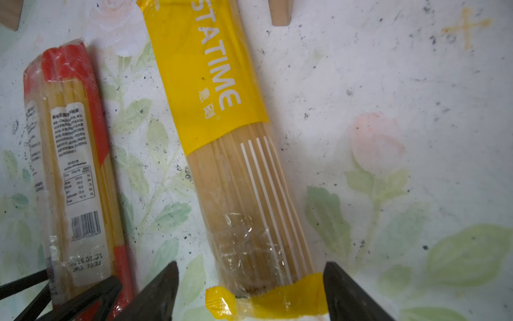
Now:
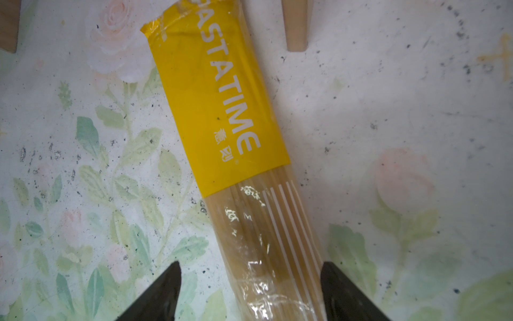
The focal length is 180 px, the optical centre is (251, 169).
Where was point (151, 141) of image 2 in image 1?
[142, 111]
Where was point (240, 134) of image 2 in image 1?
[222, 91]
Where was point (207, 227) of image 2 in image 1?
[191, 193]
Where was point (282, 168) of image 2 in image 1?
[261, 124]
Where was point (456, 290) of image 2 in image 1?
[425, 247]
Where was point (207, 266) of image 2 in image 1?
[189, 231]
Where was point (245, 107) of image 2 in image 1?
[228, 68]
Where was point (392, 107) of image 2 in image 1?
[367, 75]
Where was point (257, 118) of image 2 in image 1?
[238, 78]
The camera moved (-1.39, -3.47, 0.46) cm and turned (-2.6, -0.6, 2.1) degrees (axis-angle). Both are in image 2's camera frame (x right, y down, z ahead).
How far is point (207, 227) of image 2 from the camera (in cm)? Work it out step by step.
In image 1: (191, 193)
Lens distortion: small
With the camera's turn undone = (191, 193) rotated by (2.6, 0.6, -2.1) degrees = (194, 187)
Disparity in y = 187 - 227 = -40 px
Pixels from centre = 187 - 169 = 18 px
Depth = (focal length * move down - pixels from centre * move ahead) / disparity = (180 * (-3.47) - 18 * 0.46) / (-40) = (-624.6 - 8.28) / (-40) = -632.88 / (-40) = 15.8 cm
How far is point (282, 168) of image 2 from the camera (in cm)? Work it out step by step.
In image 1: (261, 124)
Lens distortion: small
With the camera's turn undone = (261, 124) rotated by (2.6, 0.6, -2.1) degrees = (261, 115)
Disparity in y = 115 - 168 = -53 px
Pixels from centre = 115 - 169 = -54 px
Depth = (focal length * move down - pixels from centre * move ahead) / disparity = (180 * (-3.47) - (-54) * 0.46) / (-53) = (-624.6 - (-24.84)) / (-53) = -599.76 / (-53) = 11.3 cm
